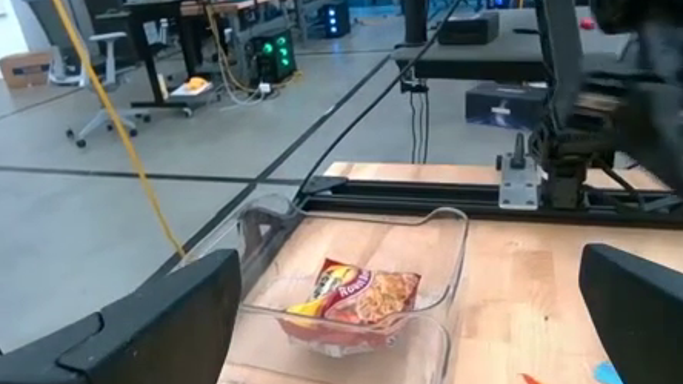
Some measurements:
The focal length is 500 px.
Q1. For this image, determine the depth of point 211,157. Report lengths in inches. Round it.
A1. Looks like 134 in.

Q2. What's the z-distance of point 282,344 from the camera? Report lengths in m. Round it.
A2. It's 0.51 m away.

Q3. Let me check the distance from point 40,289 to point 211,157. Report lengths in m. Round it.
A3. About 1.42 m apart.

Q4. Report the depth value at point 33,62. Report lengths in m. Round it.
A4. Roughly 5.64 m.

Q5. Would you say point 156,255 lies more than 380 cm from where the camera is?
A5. nope

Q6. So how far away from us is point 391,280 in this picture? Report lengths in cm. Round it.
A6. Roughly 46 cm from the viewpoint.

